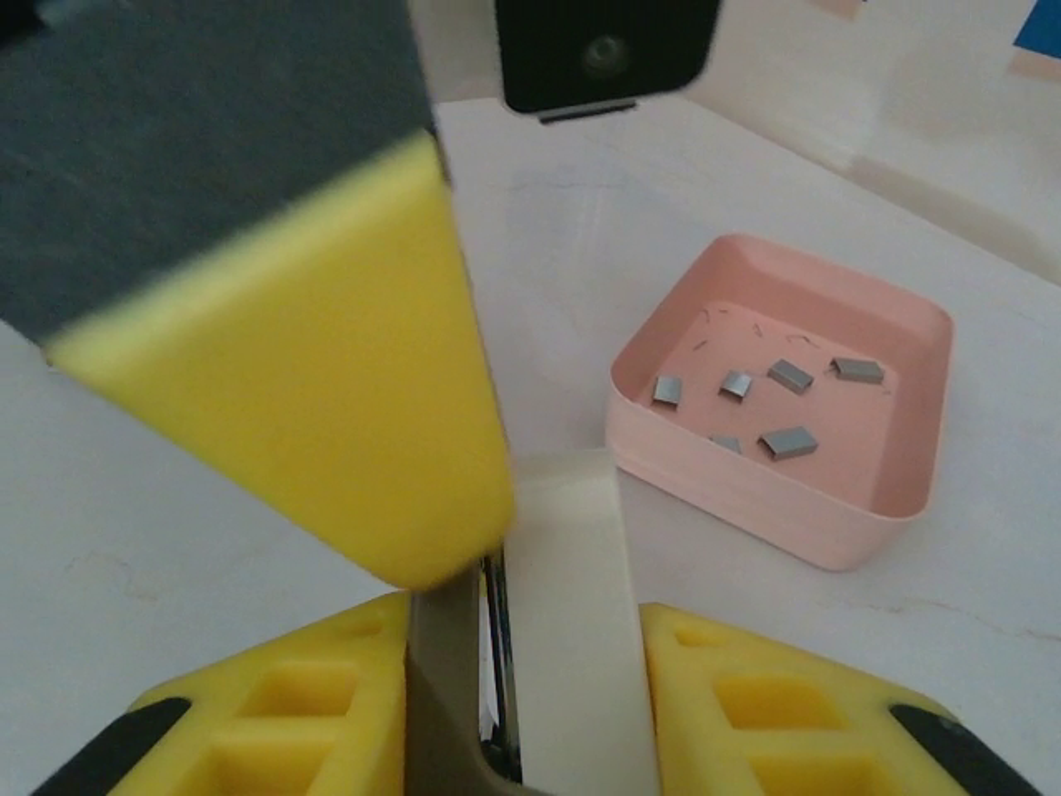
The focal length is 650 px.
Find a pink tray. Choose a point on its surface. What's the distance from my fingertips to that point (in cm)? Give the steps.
Where the fingertips would meet: pixel (536, 631), depth ≈ 9.4 cm
Pink tray: pixel (756, 302), depth ≈ 39.2 cm
Ahead = object depth − fingertip depth = 39.2 − 9.4 = 29.8 cm
Right of the fingertips ≈ 13.7 cm
Down from the fingertips ≈ -9.1 cm
Total distance = √(ahead² + right² + down²) = √(29.8² + 13.7² + (-9.1)²) = 34.0 cm
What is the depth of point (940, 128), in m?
0.524
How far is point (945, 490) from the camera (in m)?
0.303
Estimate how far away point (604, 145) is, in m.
0.580
